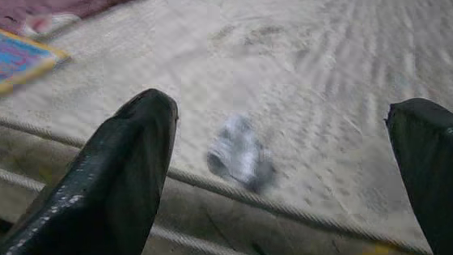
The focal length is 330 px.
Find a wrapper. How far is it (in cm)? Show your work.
Position in the image: (239, 152)
Endpoints: (216, 137), (274, 173)
Span in the image = sqrt((274 - 216)^2 + (173 - 137)^2) = 68 px
Physical span: about 7.7 cm
Distance from the camera = focal length * physical span / span in the image = 330 * 7.7 / 68 = 37.4 cm
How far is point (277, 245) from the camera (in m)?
0.33
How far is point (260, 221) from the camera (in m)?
0.33
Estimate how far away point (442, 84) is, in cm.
55.3
